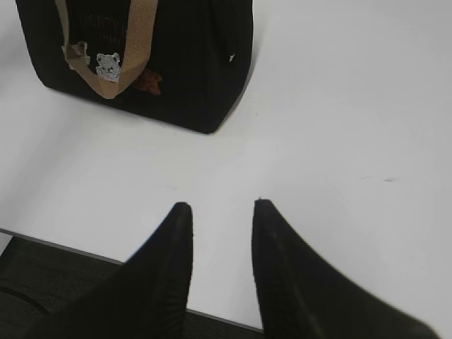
From the fingertips, the distance to the bag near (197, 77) comes to 27.4 cm.
